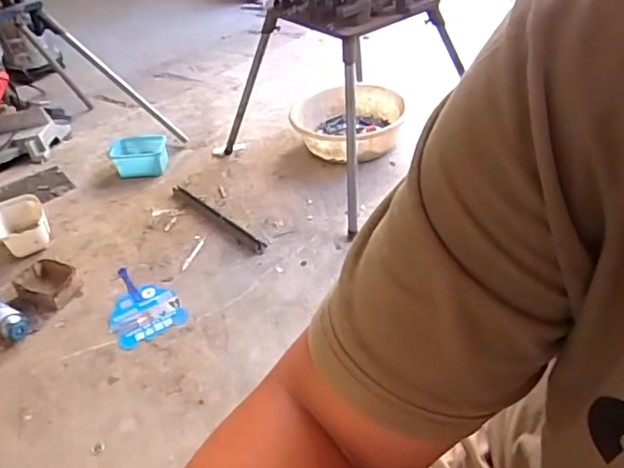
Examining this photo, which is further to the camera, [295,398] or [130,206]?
[130,206]

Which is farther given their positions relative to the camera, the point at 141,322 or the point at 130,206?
the point at 130,206

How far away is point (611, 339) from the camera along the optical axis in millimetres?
231

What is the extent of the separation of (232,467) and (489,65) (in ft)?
0.697

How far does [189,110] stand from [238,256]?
981mm

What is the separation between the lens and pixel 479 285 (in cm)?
24.2

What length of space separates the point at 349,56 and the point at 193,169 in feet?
2.215

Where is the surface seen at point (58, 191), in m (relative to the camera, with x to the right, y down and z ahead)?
(-0.808, -0.137, 1.751)

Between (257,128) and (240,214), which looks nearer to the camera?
(240,214)

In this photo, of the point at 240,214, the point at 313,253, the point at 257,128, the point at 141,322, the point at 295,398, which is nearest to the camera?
the point at 295,398

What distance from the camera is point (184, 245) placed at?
1466 mm

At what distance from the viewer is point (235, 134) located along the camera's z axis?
179.8cm

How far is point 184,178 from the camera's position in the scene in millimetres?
1734

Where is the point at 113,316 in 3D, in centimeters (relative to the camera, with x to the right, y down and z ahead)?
(-46.6, 19.3, 128.5)

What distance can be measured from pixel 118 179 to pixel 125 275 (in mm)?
478

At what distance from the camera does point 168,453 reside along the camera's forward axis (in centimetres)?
103.6

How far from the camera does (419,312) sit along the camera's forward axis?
249 millimetres

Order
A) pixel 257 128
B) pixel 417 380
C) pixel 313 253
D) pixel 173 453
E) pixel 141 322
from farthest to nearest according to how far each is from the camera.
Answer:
1. pixel 257 128
2. pixel 313 253
3. pixel 141 322
4. pixel 173 453
5. pixel 417 380

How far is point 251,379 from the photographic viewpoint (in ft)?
3.764

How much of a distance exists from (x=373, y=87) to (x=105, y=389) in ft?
4.217

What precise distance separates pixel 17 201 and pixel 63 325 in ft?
1.579

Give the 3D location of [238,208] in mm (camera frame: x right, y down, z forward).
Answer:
(-212, -72, 1584)

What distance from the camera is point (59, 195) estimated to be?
174.1cm
